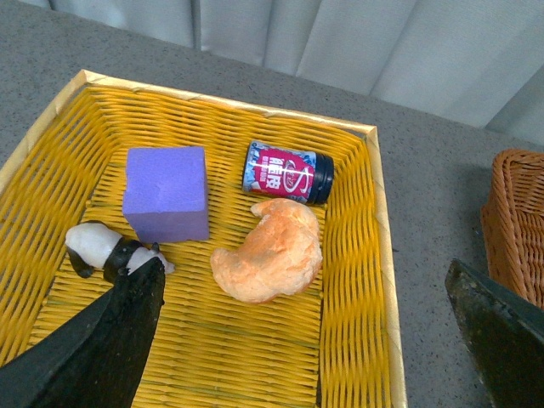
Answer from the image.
**Question:** which way should the gripper go, right or left, to give the panda more room?
**Answer:** right

**Question:** Across the image, toward the panda, which way does the yellow basket @ column 321, row 346 need to go? Left or right?
**Answer:** left

**Question:** The gripper should steer clear of the yellow basket @ column 321, row 346. Does that mean moving down or up in the image?
**Answer:** up

**Question:** Looking at this image, if the gripper moves 40 millimeters forward, will the fingertips stop short of the yellow basket @ column 321, row 346?
**Answer:** yes

**Question:** Up or down: where is the yellow basket @ column 321, row 346 in the image relative to the panda?
**Answer:** down

